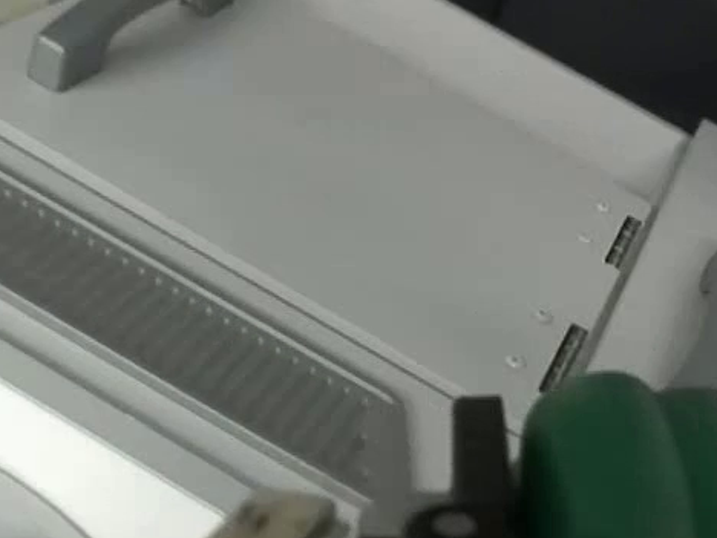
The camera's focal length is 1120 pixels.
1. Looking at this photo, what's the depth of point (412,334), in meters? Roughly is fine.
About 0.37 meters.
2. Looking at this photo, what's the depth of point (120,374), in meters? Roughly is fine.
About 0.30 meters.
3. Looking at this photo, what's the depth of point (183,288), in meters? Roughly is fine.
About 0.34 meters.
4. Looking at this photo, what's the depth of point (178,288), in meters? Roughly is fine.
About 0.34 meters.
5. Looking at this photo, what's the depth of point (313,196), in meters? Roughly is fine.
About 0.41 meters.
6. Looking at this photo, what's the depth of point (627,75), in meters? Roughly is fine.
About 0.62 meters.
